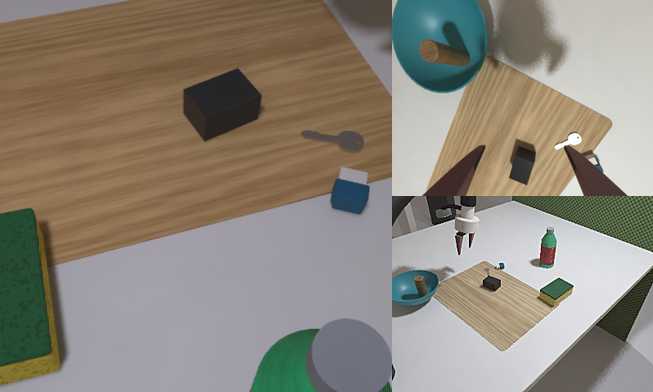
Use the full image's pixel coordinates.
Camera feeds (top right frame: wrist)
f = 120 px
> What's the length of the vector from the block located at (522, 165) to the cylinder located at (443, 53)? Measure in centimetres. No need to be exact.
23
> What's the length of the vector from the surface at (498, 104) to the key located at (570, 140)? Measure in centimetres. No need to be exact.
16
> What's the length of the vector from the bowl located at (442, 28) to the surface at (403, 59)? Measure in centimetres. No need to be exact.
9
> What's the length of the vector from the surface at (493, 166) to the surface at (403, 193)? Measure in centimetres. No need to be exact.
31
